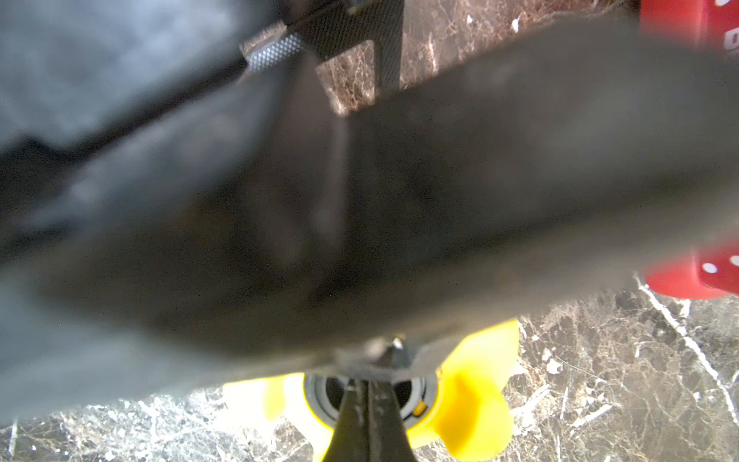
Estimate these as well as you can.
1. What's the length of the vector from point (403, 56) to point (536, 344)?
[A] 81.3 cm
[B] 22.8 cm
[C] 12.1 cm
[D] 43.1 cm
B
2. What's the camera's distance to point (403, 56)?
[A] 33.1 cm
[B] 15.9 cm
[C] 7.6 cm
[D] 69.0 cm
B
3. Depth ordering question: point (529, 420) in front of point (155, 398) relative to the camera?
[A] Yes
[B] No
B
4. I'm trying to tell which is farther from the camera, point (527, 392) or point (91, 417).
[A] point (91, 417)
[B] point (527, 392)
B
5. Could you estimate how far point (536, 344) is from the camera?
[A] 21.4 cm
[B] 13.1 cm
[C] 35.0 cm
[D] 8.0 cm
A
6. How far off is point (85, 426) from whoever took this picture?
[A] 8.5 cm
[B] 17.4 cm
B
